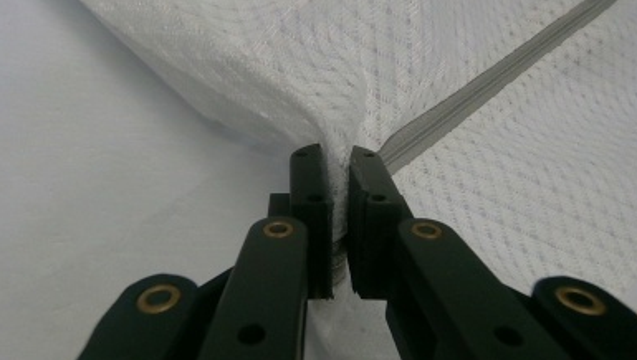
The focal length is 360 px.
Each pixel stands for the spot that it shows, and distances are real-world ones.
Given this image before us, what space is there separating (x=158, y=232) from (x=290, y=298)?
0.07 metres

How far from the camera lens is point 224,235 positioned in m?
0.11

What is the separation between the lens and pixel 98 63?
119 millimetres

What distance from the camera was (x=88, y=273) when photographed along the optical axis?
0.10 m

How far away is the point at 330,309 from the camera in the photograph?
0.324ft

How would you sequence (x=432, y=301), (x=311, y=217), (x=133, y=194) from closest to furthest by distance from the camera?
(x=432, y=301), (x=311, y=217), (x=133, y=194)

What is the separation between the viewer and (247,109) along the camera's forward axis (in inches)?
4.39

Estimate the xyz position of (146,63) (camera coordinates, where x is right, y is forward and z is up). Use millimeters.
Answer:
(-54, 110, 36)

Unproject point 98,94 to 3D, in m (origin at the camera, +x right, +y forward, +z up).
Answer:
(-0.073, 0.116, 0.028)

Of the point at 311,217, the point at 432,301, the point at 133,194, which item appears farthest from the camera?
the point at 133,194

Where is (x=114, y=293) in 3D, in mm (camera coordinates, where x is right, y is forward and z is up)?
(-57, 98, -32)

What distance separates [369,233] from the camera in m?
0.08

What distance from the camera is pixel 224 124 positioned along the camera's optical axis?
0.11 meters

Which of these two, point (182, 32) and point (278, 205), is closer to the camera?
point (278, 205)

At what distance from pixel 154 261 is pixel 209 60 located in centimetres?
6.3

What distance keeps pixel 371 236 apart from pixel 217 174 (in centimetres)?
5.9

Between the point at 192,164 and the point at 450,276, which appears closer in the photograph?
the point at 450,276

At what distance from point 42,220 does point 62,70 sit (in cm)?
5.1

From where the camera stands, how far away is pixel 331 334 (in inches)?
3.88

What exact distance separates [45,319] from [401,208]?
96mm

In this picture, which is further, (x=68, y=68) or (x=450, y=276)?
(x=68, y=68)

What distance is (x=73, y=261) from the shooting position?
3.86 inches

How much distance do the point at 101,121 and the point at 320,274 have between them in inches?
3.39
